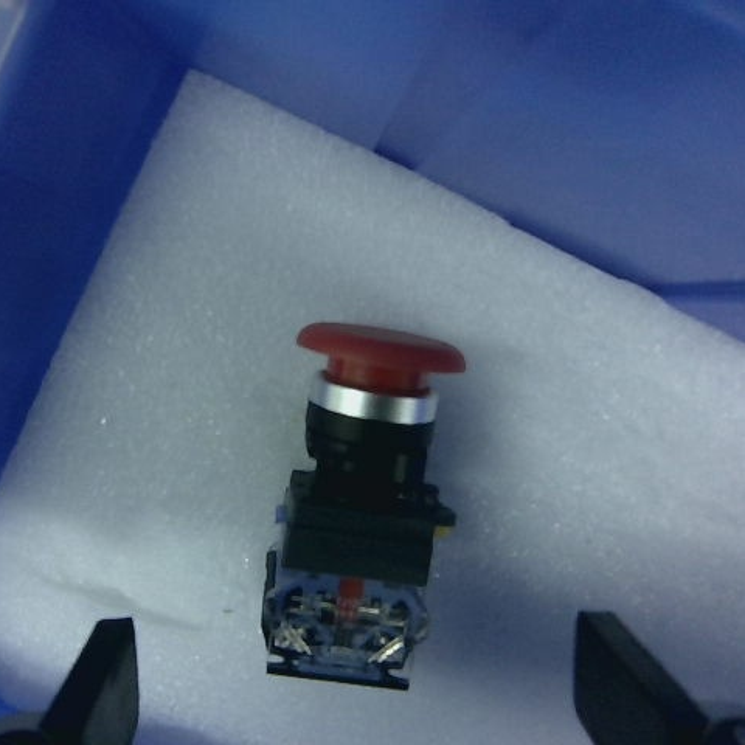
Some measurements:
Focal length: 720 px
How would the gripper need to translate, in its own coordinates, for its tips to touch the red button seen at 371,357? Answer in a sentence. To touch the red button seen at 371,357, the robot must shift its gripper 0.4 cm to the right, 6.2 cm up and 0.1 cm back.
